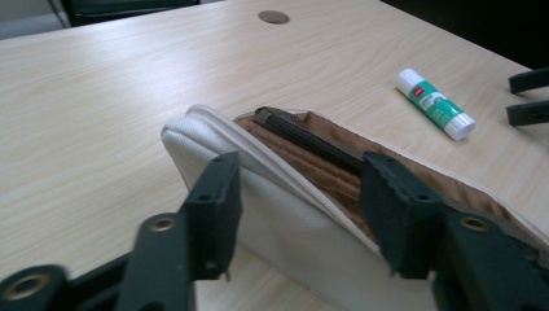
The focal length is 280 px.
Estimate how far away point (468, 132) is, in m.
0.28
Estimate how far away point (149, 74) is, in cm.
30.4
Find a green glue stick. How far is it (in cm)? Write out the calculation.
Position in the image: (452, 119)
Endpoints: (399, 74), (468, 133)
Apparent size = √((468 − 399)² + (133 − 74)²) = 91 px
Real size ≈ 9.8 cm
Depth = focal length × real size ÷ apparent size = 280 × 9.8 ÷ 91 = 30.2 cm
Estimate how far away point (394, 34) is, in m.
0.45
